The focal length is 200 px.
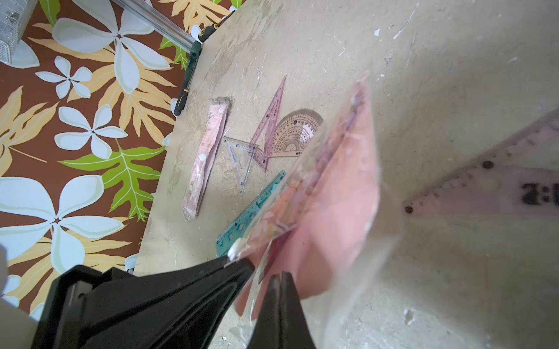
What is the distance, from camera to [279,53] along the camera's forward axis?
30.3 cm

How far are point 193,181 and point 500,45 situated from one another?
42.3cm

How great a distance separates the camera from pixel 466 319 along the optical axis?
110 mm

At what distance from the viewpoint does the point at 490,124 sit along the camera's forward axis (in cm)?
12.1

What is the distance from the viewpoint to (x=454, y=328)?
0.369ft

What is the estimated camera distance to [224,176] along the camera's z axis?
0.334 m

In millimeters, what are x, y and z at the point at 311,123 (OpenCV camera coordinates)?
(38, -54, 223)

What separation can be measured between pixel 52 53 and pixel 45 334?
2.262 ft

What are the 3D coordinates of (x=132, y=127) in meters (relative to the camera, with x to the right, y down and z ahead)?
(-0.450, -0.134, 0.606)

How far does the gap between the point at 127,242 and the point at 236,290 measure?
676 mm

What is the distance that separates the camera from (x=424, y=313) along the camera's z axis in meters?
0.123

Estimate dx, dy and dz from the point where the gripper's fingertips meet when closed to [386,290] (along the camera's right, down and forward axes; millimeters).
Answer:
(76, 27, 44)

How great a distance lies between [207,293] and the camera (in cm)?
10.4

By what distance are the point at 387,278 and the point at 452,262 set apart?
40 millimetres

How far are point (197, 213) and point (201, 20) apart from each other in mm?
565

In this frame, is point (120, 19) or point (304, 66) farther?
point (120, 19)

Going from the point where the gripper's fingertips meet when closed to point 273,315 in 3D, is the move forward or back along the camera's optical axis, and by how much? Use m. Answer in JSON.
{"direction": "back", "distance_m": 0.027}

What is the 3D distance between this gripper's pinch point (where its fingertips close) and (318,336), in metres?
0.109

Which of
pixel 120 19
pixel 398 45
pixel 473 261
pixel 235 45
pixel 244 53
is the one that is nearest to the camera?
pixel 473 261

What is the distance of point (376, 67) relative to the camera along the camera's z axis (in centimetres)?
18.4

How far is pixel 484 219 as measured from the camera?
0.374 ft

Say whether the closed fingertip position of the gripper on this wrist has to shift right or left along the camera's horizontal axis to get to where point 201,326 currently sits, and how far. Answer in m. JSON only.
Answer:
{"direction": "left", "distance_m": 0.048}

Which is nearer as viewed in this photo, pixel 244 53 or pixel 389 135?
pixel 389 135

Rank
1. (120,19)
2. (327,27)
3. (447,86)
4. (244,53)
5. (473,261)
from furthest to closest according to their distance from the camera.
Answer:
(120,19), (244,53), (327,27), (447,86), (473,261)

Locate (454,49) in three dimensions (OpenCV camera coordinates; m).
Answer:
(0.129, -0.086, 0.144)

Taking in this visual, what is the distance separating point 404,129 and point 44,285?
825 millimetres
